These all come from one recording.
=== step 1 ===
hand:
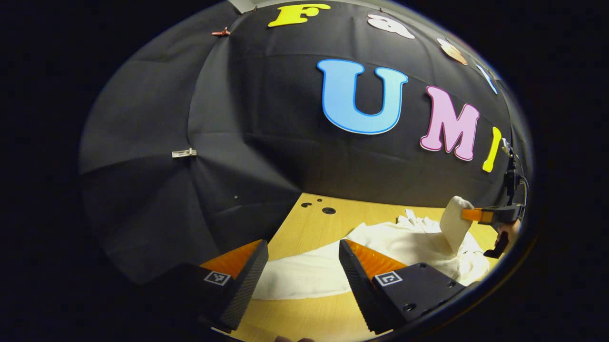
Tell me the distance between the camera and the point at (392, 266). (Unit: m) around 0.079m
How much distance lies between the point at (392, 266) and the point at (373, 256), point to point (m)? around 0.021m
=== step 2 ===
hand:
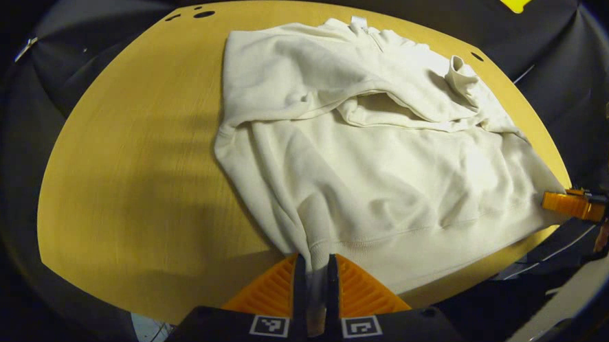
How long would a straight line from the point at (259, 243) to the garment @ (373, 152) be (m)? around 0.144m
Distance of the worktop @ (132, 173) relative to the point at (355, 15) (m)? around 0.590m
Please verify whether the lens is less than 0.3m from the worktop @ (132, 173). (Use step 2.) yep
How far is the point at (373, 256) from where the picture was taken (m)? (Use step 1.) around 0.098m
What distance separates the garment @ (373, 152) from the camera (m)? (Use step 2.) around 0.210m
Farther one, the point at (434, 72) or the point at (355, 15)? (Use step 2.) the point at (355, 15)
